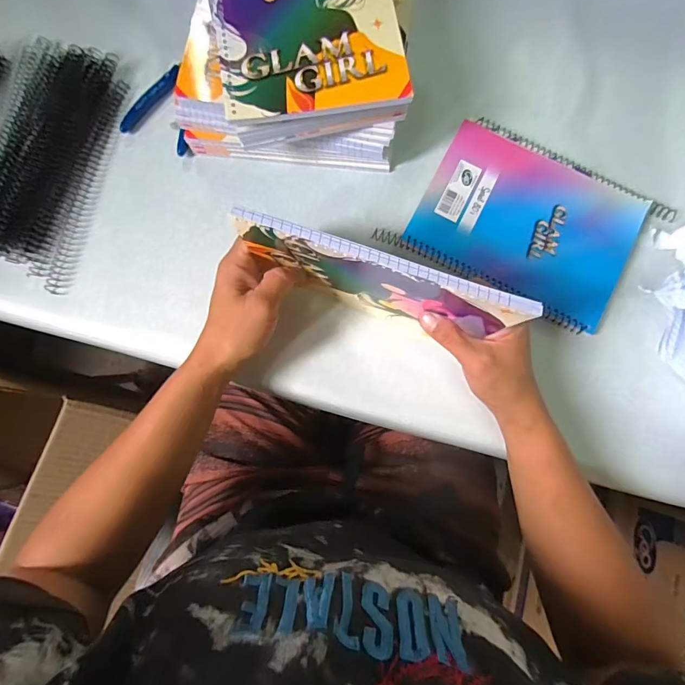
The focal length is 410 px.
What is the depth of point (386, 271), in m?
0.301
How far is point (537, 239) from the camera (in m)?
0.393
